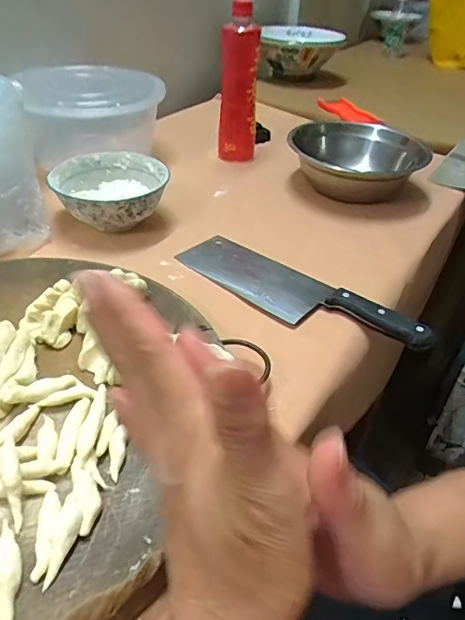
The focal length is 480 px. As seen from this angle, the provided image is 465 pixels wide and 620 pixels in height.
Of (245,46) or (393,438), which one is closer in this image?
(245,46)

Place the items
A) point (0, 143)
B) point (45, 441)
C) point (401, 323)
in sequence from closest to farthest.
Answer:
point (45, 441) → point (401, 323) → point (0, 143)

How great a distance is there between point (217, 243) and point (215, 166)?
25.6 cm

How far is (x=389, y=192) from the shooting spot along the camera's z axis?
0.699 metres

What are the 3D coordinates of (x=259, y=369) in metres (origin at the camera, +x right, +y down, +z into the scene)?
(0.025, 0.054, 0.444)

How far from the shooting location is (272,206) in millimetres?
719

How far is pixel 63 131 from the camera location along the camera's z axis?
74.3 centimetres

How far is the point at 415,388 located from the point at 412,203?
0.479 meters

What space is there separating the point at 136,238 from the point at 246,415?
49.1 centimetres

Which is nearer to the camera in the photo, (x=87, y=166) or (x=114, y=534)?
(x=114, y=534)

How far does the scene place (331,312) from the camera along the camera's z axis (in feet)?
1.678

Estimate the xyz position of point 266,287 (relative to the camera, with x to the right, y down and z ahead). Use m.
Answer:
(0.037, -0.025, 0.534)

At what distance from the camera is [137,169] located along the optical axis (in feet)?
2.190

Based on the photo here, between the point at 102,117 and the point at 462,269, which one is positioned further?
the point at 462,269

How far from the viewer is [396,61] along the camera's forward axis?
132.4cm

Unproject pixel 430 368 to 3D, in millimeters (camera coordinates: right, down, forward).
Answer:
(413, 123, 1011)

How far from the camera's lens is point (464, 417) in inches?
40.17

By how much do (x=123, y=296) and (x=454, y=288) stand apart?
84.0cm

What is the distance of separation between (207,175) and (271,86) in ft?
1.254

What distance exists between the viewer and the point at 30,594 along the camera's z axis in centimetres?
25.2

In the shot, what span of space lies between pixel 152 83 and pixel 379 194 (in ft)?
1.269

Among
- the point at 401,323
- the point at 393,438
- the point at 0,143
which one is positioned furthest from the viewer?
the point at 393,438

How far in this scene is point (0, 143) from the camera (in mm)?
534
